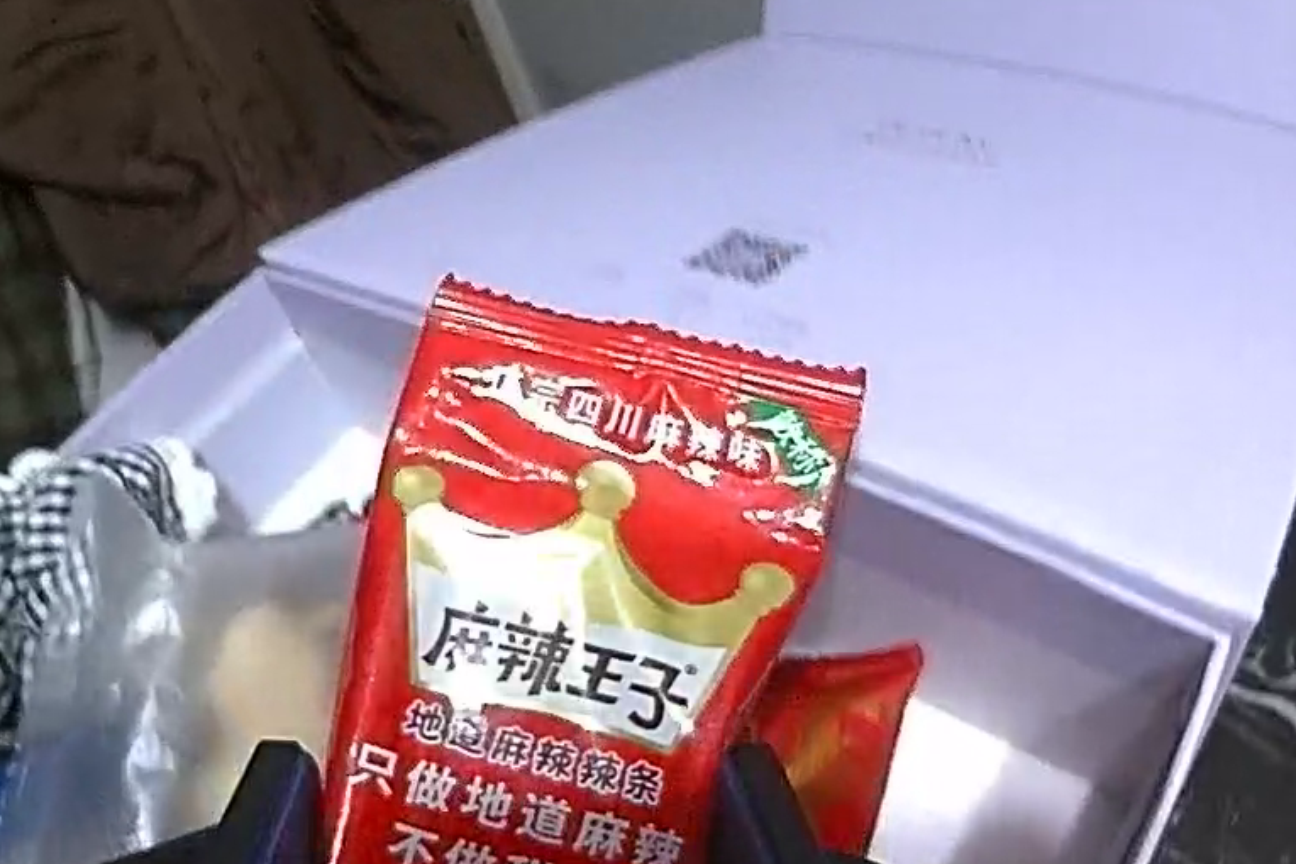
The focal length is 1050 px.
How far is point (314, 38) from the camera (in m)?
0.707
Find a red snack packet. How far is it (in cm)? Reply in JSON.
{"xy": [556, 759], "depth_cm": 11.4}
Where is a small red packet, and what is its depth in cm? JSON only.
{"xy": [836, 742], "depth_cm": 15.0}
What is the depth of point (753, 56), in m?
0.330
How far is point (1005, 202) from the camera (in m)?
0.205
